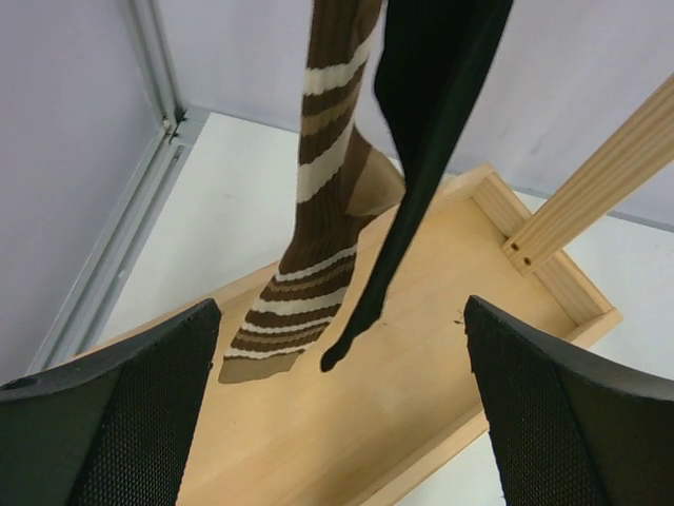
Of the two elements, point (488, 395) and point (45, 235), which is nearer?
point (488, 395)

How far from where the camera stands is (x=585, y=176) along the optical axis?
38.0cm

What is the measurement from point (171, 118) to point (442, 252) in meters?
0.407

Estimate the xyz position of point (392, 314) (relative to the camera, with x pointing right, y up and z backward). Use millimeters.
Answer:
(54, -66, -456)

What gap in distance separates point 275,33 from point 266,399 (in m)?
0.393

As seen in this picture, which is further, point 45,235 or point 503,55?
point 503,55

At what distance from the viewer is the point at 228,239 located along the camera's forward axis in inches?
18.61

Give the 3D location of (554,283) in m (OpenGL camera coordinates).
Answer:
(0.251, -0.034, -0.488)

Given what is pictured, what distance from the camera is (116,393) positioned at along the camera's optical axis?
83 mm

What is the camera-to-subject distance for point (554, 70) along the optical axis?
442mm

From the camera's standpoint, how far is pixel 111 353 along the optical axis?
0.095 m

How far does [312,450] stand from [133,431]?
1.068ft

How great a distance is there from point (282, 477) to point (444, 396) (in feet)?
0.577

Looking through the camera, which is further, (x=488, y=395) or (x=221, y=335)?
(x=221, y=335)

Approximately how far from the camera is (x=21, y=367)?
408mm

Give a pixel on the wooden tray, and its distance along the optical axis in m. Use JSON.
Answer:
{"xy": [442, 390], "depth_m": 0.425}

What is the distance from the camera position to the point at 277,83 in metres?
0.519

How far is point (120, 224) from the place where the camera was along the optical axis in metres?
0.500
